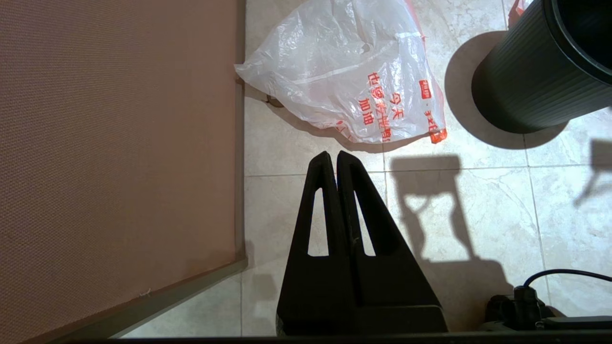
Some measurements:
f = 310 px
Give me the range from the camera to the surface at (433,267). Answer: 631 millimeters
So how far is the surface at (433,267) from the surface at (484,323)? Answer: 125 millimeters
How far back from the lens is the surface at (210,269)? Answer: 490 millimeters
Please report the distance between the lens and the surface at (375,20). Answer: 611 millimeters
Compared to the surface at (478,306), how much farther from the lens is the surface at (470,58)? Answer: 98 millimeters
